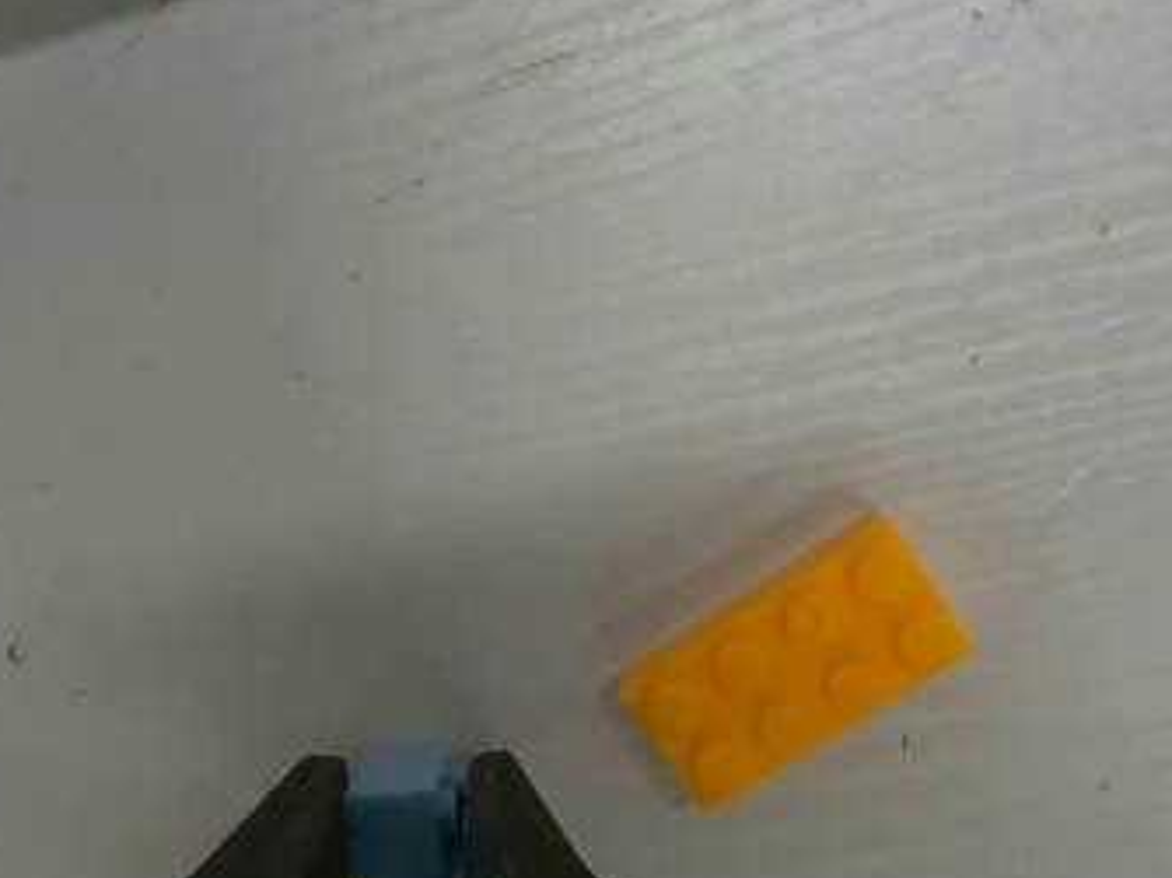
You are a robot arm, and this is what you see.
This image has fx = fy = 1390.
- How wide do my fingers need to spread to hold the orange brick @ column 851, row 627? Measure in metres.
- About 0.017 m across.
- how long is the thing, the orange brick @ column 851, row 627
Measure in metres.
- 0.032 m, roughly.
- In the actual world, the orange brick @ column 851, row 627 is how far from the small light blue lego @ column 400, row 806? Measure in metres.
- It's about 0.048 m.
